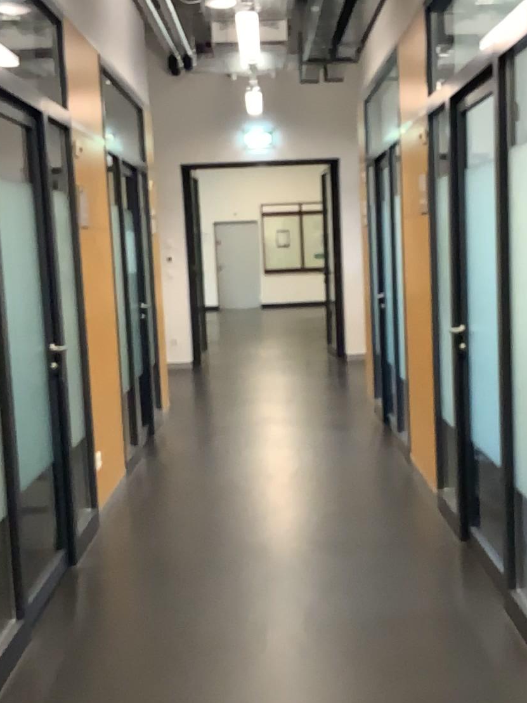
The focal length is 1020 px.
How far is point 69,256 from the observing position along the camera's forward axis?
16.4 ft

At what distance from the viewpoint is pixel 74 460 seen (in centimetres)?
499

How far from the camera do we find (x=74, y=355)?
505 cm

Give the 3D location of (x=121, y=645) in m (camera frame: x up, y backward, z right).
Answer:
(-1.07, -3.74, -0.51)

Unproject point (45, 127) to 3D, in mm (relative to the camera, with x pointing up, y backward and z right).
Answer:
(1006, -4668, -975)

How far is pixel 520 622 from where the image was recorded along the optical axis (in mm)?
3622

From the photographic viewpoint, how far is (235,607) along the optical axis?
4.05 m

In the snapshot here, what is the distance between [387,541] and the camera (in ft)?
15.8

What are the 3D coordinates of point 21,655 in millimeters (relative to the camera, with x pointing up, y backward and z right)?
(-1079, -3674, -855)

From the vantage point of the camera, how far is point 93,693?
3.35 m

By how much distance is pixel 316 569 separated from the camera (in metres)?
4.46

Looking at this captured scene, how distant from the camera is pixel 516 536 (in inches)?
163
